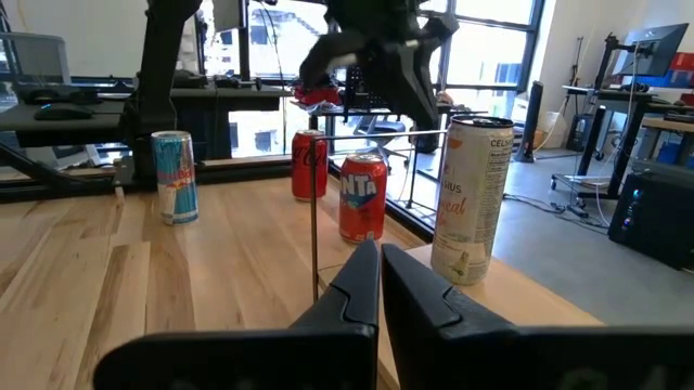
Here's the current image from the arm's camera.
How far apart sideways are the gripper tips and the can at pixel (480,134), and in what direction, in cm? right 9.3 centimetres
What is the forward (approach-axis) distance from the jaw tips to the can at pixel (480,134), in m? roughly 0.191 metres
